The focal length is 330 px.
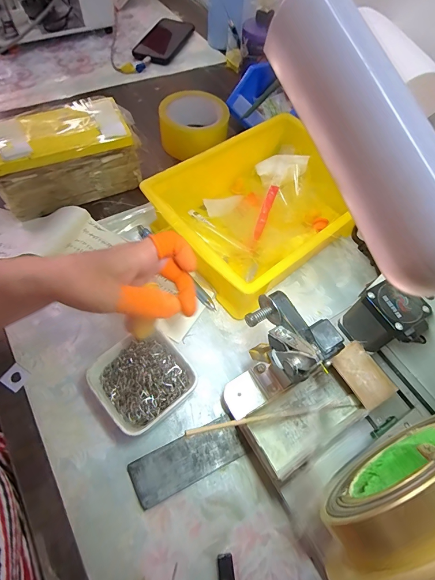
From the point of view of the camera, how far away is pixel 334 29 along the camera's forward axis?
8.0 cm

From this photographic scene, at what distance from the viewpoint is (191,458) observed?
288 millimetres

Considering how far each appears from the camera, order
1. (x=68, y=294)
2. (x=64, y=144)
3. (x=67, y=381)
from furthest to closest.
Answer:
(x=64, y=144) > (x=67, y=381) > (x=68, y=294)

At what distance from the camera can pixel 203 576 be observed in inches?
9.78

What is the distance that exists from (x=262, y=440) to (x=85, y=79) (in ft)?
2.201

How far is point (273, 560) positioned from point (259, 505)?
0.037 m

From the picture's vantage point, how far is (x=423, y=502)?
12.7cm

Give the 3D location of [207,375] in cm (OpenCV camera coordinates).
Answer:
(-1.0, 8.6, 33.0)

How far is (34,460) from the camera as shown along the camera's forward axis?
11.18 inches

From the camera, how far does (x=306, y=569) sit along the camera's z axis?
25.8 centimetres

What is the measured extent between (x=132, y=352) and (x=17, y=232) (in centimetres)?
22.7

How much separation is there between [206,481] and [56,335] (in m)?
0.203

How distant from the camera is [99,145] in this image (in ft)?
1.210

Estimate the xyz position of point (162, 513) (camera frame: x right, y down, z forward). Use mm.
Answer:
(-45, 184, 268)

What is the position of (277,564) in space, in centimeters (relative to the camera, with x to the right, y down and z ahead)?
(4.7, 21.6, 25.7)

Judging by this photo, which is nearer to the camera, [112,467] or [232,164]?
[112,467]

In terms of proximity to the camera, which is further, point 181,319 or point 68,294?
point 181,319

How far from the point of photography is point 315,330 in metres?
0.227

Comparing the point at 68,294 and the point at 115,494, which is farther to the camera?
the point at 115,494

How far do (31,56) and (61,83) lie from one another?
0.342 ft

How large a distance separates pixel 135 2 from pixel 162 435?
0.939 metres

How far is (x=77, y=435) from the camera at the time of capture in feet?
0.966

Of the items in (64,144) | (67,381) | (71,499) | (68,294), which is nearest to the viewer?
(68,294)
